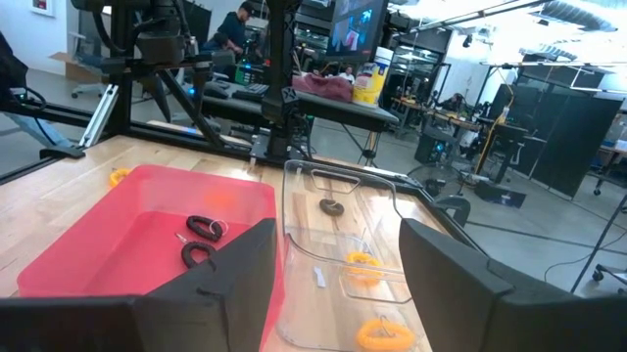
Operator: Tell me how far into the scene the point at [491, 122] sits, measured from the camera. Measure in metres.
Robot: 4.22 m.
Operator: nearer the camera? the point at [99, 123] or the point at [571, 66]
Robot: The point at [99, 123] is nearer.
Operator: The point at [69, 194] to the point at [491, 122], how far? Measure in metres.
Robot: Roughly 4.71 m in a straight line.
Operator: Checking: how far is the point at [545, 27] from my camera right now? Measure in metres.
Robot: Around 4.43 m.
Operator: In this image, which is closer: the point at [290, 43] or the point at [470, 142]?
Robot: I'd say the point at [290, 43].
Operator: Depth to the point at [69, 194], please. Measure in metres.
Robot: Around 0.45 m.
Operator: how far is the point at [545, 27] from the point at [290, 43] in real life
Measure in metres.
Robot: About 5.35 m.
